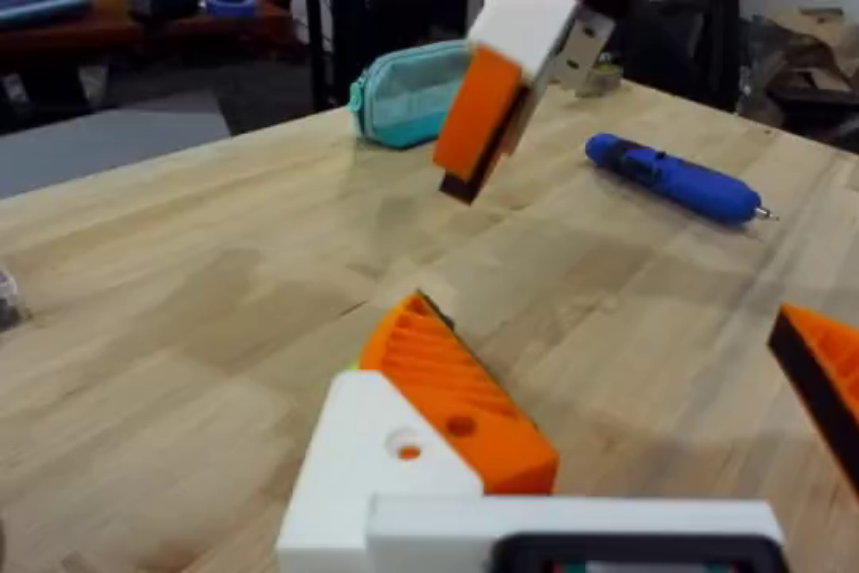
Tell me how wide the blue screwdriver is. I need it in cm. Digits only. 5
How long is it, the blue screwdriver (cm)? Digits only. 21
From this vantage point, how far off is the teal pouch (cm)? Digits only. 66
